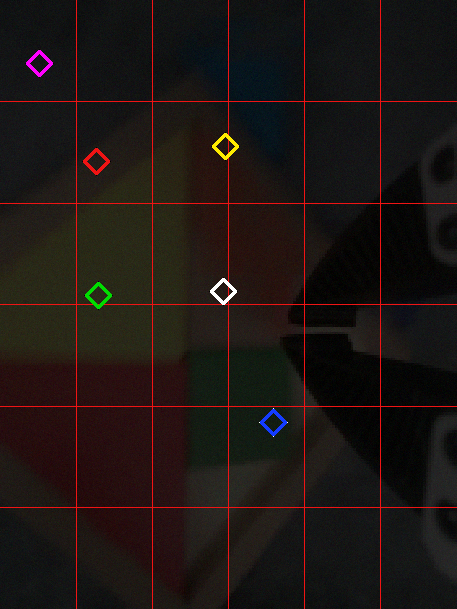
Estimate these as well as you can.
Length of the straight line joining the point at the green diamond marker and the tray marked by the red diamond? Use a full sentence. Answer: The segment joining the point at the green diamond marker and the tray marked by the red diamond has a length of 3.7 centimeters.
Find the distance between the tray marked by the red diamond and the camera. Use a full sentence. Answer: Looking through the camera, the tray marked by the red diamond is about 12.0 centimeters away.
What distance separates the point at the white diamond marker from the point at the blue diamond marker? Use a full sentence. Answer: The actual distance between the point at the white diamond marker and the point at the blue diamond marker is close to 4.4 centimeters.
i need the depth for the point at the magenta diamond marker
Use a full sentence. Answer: The point at the magenta diamond marker is at a depth of 12.3 centimeters.
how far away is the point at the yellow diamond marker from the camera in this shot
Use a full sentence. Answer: The camera is separated from the point at the yellow diamond marker by 13.2 centimeters.
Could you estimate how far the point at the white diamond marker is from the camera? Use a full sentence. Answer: The point at the white diamond marker is at a depth of 13.0 centimeters.
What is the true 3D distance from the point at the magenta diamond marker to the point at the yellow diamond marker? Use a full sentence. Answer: Taking depth into account, the point at the magenta diamond marker and the point at the yellow diamond marker are 5.7 centimeters apart.
